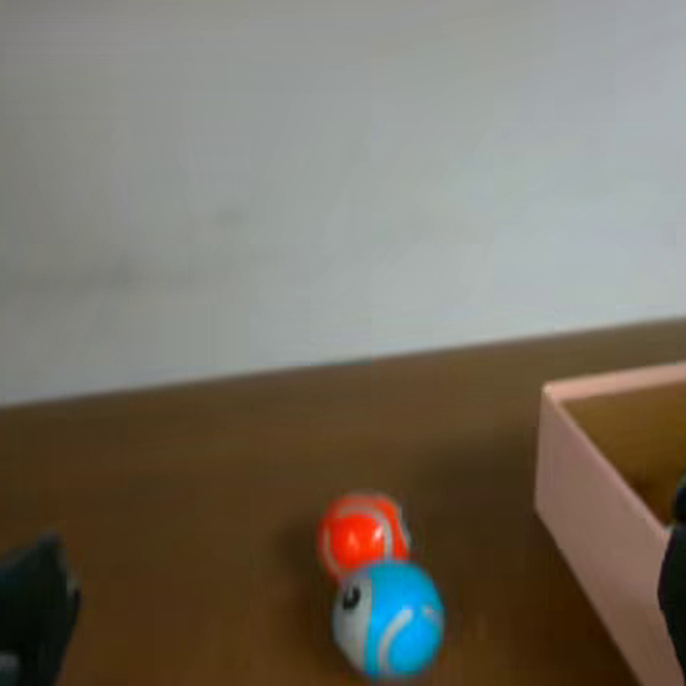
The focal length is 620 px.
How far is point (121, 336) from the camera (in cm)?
62.5
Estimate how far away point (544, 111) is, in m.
0.588
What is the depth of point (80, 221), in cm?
57.2
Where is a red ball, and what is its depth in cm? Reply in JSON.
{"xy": [364, 534], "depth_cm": 36.5}
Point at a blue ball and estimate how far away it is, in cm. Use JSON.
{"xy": [385, 608], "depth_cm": 31.2}
